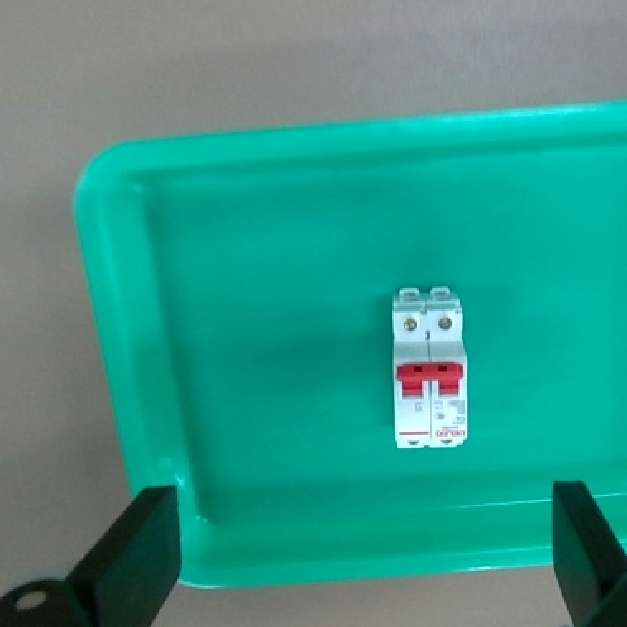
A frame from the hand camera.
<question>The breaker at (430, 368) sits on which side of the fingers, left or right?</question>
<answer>Right, that's it.</answer>
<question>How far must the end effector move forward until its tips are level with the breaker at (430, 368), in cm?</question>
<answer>Around 14.4 cm to go.</answer>
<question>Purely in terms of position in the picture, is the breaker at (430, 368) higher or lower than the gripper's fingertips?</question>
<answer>In the picture, the breaker at (430, 368) appears higher than the gripper's fingertips.</answer>
